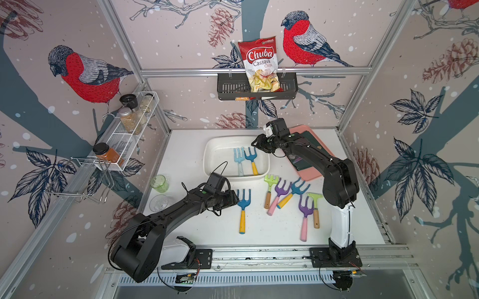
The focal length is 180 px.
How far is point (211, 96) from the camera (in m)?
1.102
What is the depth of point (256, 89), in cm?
88.9
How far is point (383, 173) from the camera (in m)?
0.894
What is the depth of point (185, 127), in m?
1.263
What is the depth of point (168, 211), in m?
0.501
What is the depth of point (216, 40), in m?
0.866
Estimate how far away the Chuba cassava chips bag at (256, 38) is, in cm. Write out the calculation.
Physical size: about 18.1 cm
Endpoints: (237, 41), (275, 36)
Size in the image = sqrt((275 - 237)^2 + (41 - 36)^2) = 38 px
Depth = focal length * physical size / size in the image = 180 * 18.1 / 38 = 85.7 cm
